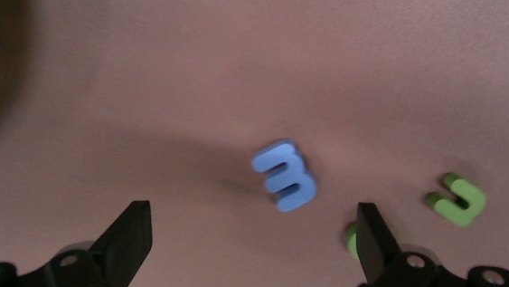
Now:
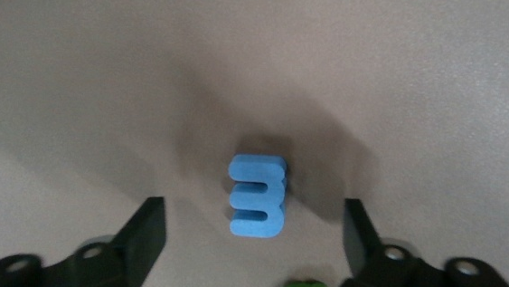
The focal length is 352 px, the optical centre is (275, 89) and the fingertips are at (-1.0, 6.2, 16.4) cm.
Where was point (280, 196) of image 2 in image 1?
[301, 165]
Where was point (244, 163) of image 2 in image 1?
[263, 155]
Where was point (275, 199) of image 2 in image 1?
[299, 170]
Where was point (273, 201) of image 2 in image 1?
[298, 172]
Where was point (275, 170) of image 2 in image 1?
[286, 149]
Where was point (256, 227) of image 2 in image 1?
[296, 198]
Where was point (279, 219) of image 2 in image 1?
[310, 182]
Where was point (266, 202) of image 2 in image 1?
[293, 175]
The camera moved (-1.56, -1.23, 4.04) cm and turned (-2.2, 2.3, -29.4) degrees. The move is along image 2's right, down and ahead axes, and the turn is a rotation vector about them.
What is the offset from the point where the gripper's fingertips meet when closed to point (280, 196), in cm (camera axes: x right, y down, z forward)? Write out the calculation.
Same point in image 1: (301, 165)
Lens distortion: small
With the camera's turn undone = (301, 165) rotated by (2.2, -2.3, 29.4) degrees = (250, 151)
Parallax in y = 151 - 196 = -45 px
Pixels from centre = 151 - 89 = 62 px
Depth = (focal length × move down - pixels from centre × move ahead) / parallax = (352 × (-1.23) - 62 × 4.04) / (-45) = (-432.96 - 250.48) / (-45) = -683.44 / (-45) = 15.2 cm
Right of the camera = (x - centre x) × depth / focal length = (280 - 275) × 15.2 / 352 = 0.2 cm
Down from the camera = (y - centre y) × depth / focal length = (196 - 89) × 15.2 / 352 = 4.6 cm
Offset = (right, down, depth) - fingertips = (0.2, 4.6, 15.2) - (-1.0, 6.2, 16.4) = (1.2, -1.6, -1.2) cm
Between the fingers? maybe
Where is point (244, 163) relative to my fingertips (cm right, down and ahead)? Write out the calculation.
Same point in image 1: (263, 155)
Lens distortion: small
With the camera's turn undone = (263, 155) rotated by (2.2, -2.3, 29.4) degrees = (222, 124)
Parallax in y = 124 - 163 = -39 px
Pixels from centre = 124 - 89 = 35 px
Depth = (focal length × move down - pixels from centre × move ahead) / parallax = (352 × (-1.23) - 35 × 4.04) / (-39) = (-432.96 - 141.4) / (-39) = -574.36 / (-39) = 14.7 cm
Right of the camera = (x - centre x) × depth / focal length = (244 - 275) × 14.7 / 352 = -1.3 cm
Down from the camera = (y - centre y) × depth / focal length = (163 - 89) × 14.7 / 352 = 3.1 cm
Offset = (right, down, depth) - fingertips = (-1.3, 3.1, 14.7) - (-1.0, 6.2, 16.4) = (-0.3, -3.1, -1.7) cm
Between the fingers? no
